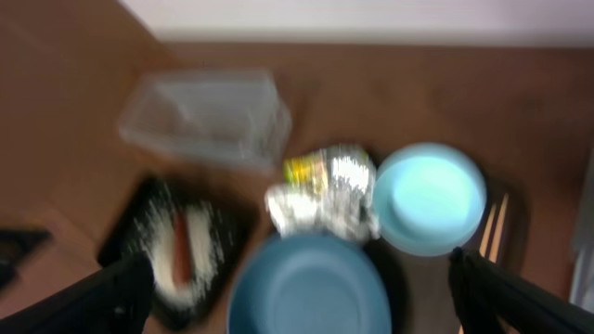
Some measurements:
Q: Holding the black tray at x=234, y=218 in place, does the gripper have to shift left to align with it horizontally? Return a boolean.
A: true
Q: Which way in the image, up or down, should the robot move the large dark blue bowl at x=308, y=290 to put it at the black tray at x=234, y=218?
A: up
Q: Which lateral direction decreases the gripper's distance from the large dark blue bowl at x=308, y=290?
A: right
